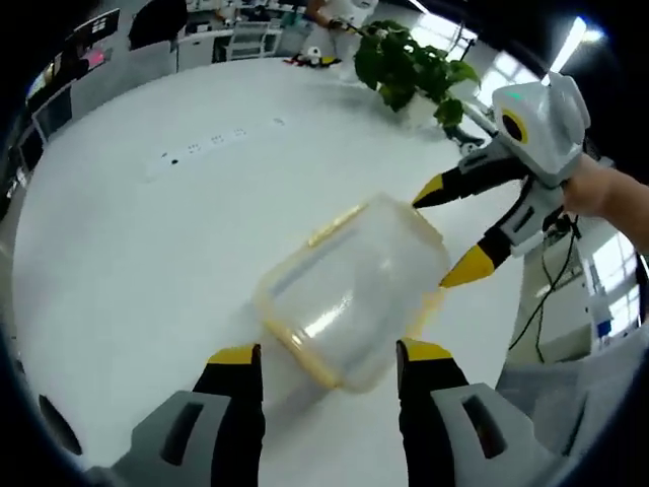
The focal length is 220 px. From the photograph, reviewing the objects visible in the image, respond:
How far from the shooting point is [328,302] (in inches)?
8.47

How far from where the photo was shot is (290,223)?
250 mm

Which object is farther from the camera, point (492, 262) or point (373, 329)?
point (373, 329)

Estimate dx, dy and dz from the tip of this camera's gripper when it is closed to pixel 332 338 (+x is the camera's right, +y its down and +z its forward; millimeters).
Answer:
(5, 42, 73)

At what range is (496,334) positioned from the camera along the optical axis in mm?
257

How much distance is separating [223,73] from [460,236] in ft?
2.604

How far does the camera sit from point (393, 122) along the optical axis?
1.688ft

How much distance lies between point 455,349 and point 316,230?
24.2 cm

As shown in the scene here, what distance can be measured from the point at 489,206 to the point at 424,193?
0.410 m

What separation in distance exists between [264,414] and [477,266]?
22.0cm

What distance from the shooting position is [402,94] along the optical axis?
1.428 feet

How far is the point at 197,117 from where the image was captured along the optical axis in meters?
0.311

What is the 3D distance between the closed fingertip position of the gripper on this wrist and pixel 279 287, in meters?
0.097

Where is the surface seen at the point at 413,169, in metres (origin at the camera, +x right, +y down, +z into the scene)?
(0.170, -0.151, 0.400)

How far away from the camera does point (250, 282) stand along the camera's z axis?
0.202m

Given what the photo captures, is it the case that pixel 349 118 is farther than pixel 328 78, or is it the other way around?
pixel 328 78

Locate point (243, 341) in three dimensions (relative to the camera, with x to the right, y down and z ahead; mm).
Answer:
(-79, 89, 171)

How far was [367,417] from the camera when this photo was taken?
16.2 centimetres

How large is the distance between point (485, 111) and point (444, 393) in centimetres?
496.2

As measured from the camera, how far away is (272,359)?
17.1 cm

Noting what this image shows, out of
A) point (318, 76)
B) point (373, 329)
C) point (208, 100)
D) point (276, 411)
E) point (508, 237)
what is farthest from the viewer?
point (318, 76)

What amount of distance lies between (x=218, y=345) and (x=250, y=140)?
0.991 feet

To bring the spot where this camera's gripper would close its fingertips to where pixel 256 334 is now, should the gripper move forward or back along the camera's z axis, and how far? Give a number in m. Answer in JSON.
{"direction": "forward", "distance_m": 0.054}

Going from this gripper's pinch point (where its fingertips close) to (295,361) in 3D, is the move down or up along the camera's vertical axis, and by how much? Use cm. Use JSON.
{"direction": "down", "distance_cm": 5.8}

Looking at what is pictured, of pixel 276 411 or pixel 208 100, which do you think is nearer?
pixel 276 411

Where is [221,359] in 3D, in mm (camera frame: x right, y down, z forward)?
(-50, 54, 80)

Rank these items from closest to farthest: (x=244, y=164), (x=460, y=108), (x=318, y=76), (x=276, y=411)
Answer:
(x=276, y=411) → (x=244, y=164) → (x=460, y=108) → (x=318, y=76)
